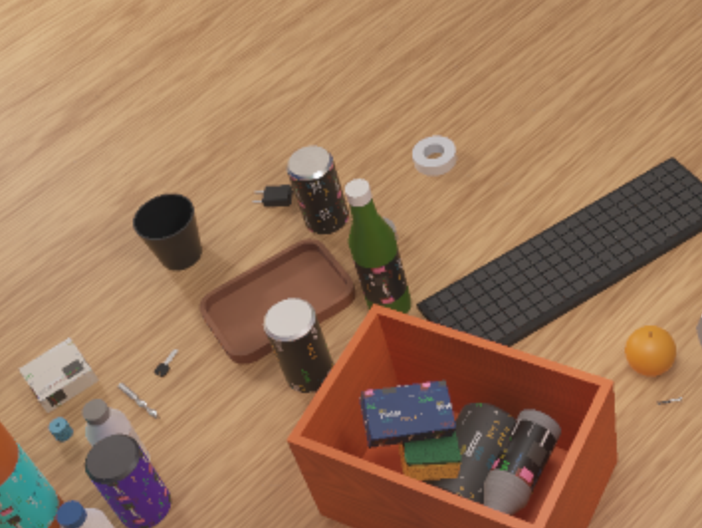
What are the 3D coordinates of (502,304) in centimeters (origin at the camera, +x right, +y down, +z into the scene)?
(20.0, 5.4, 153.5)

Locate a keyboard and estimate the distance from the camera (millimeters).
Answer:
(578, 257), 1561 millimeters

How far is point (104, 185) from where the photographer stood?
186.4 centimetres

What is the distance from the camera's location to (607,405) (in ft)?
4.109

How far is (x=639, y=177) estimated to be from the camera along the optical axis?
1635mm

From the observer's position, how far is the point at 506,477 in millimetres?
1276

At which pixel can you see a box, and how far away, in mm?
(407, 413), 1288 mm

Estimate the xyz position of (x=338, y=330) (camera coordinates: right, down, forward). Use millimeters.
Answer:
(-16, 90, 1585)

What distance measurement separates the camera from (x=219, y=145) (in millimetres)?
1872

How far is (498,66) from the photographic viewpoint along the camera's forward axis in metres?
1.866

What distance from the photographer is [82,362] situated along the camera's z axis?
1.602 meters

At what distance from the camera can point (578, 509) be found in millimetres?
1260
